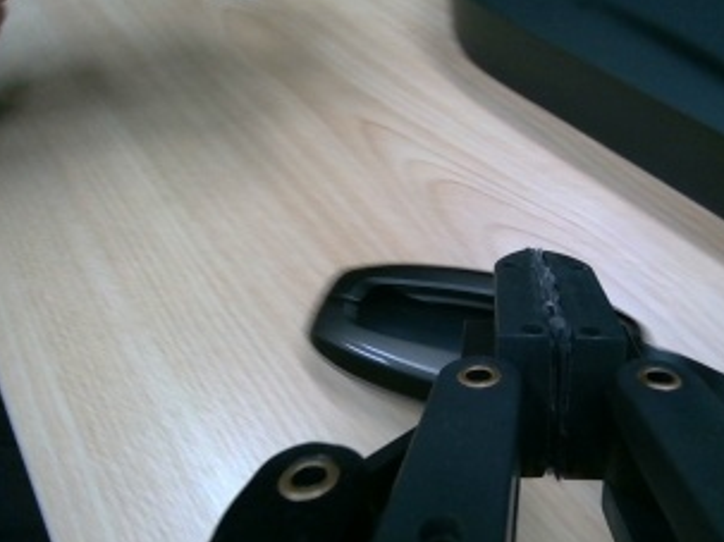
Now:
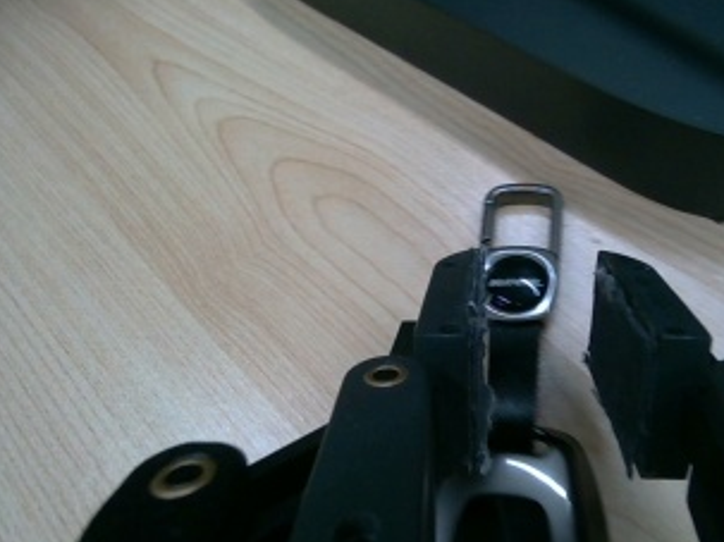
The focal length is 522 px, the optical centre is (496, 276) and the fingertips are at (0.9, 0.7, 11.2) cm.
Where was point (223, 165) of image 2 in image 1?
[437, 224]
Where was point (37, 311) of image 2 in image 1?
[267, 344]
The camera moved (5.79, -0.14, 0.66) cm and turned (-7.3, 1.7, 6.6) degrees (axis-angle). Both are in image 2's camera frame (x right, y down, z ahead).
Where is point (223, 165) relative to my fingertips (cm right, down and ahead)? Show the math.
In image 1: (437, 224)
Lens distortion: small
With the camera's turn undone = (437, 224) rotated by (7.3, -1.7, -6.6) degrees = (410, 164)
Disparity in x = 410 - 223 = 187 px
Pixels from centre = 410 - 496 = -86 px
Depth = (focal length * move right - pixels from centre * move ahead) / disparity = (522 * 5.79 - (-86) * 0.66) / 187 = (3022.38 - (-56.76)) / 187 = 3079.14 / 187 = 16.5 cm
Right of the camera = (x - centre x) * depth / focal length = (223 - 496) * 16.5 / 522 = -8.6 cm
Down from the camera = (y - centre y) * depth / focal length = (165 - 276) * 16.5 / 522 = -3.5 cm
Offset = (right, down, depth) - fingertips = (-8.6, -3.5, 16.5) - (0.9, 0.7, 11.2) = (-9.5, -4.2, 5.3) cm
Between the fingers? no
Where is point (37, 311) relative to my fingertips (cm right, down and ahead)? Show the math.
In image 1: (267, 344)
Lens distortion: small
With the camera's turn undone = (267, 344) rotated by (7.3, -1.7, -6.6) degrees = (257, 304)
Disparity in x = 257 - 37 = 220 px
Pixels from centre = 257 - 496 = -239 px
Depth = (focal length * move right - pixels from centre * move ahead) / disparity = (522 * 5.79 - (-239) * 0.66) / 220 = (3022.38 - (-157.74)) / 220 = 3180.12 / 220 = 14.5 cm
Right of the camera ≈ -12.9 cm
Down from the camera ≈ 1.0 cm
Offset = (right, down, depth) - fingertips = (-12.9, 1.0, 14.5) - (0.9, 0.7, 11.2) = (-13.8, 0.3, 3.3) cm
Between the fingers? no
